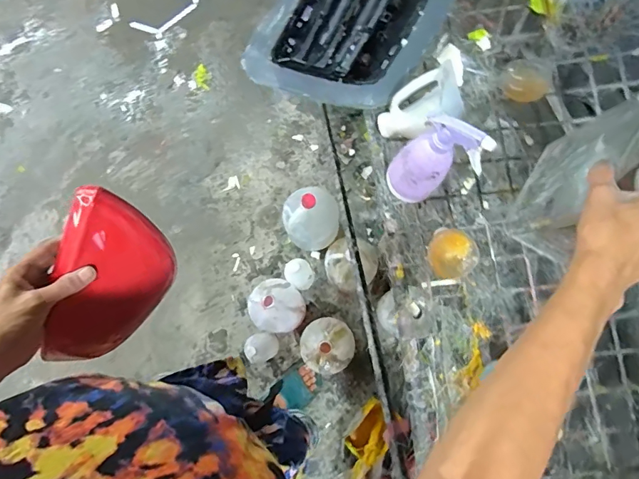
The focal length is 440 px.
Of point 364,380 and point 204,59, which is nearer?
point 364,380

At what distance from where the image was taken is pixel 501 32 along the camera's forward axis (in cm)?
76.7

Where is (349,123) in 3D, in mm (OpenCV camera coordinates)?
(105, -408, 1534)

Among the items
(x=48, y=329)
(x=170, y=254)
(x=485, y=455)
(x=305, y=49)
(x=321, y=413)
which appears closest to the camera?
(x=485, y=455)

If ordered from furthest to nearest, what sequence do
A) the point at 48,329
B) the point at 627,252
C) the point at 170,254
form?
1. the point at 170,254
2. the point at 48,329
3. the point at 627,252

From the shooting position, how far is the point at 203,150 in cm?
153.1

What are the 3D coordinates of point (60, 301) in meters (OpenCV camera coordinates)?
(-0.268, 0.065, 0.462)

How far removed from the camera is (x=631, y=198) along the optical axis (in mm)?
374

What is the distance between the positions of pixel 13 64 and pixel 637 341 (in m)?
1.975

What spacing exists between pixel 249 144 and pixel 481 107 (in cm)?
93.8

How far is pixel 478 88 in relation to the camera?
76.4 centimetres

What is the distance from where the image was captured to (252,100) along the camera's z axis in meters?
1.549

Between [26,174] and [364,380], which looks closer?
[364,380]

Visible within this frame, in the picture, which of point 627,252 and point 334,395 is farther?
point 334,395

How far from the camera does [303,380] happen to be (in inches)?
52.47

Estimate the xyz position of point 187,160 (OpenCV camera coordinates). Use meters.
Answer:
(-0.454, -0.275, 1.528)

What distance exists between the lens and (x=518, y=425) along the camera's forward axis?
0.324m

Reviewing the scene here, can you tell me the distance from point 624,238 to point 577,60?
0.537 m

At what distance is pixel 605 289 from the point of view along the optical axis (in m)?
0.356

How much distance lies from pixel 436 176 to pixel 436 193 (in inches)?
4.12

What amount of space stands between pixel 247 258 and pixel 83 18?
1.097m

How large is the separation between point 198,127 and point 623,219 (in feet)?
4.600

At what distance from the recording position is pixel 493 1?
76.9 centimetres
